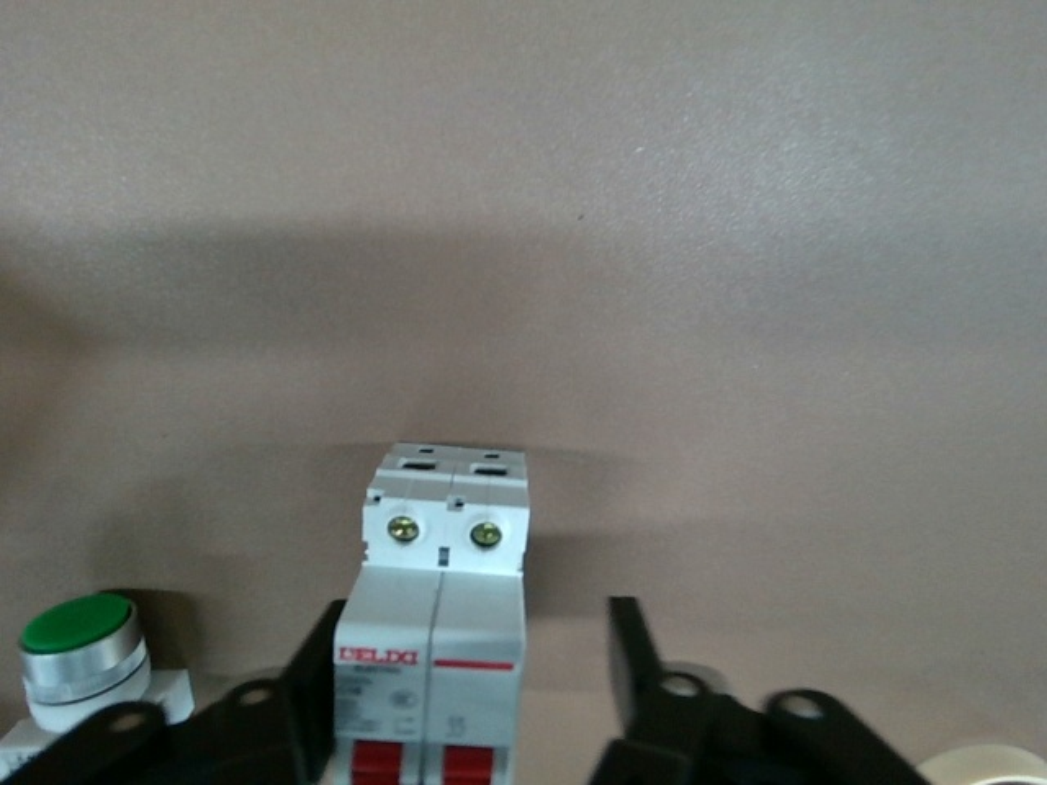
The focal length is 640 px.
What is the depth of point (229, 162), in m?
0.155
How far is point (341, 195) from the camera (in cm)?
15.8
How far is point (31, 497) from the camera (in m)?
0.176
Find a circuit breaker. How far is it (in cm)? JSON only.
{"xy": [434, 638], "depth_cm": 12.0}
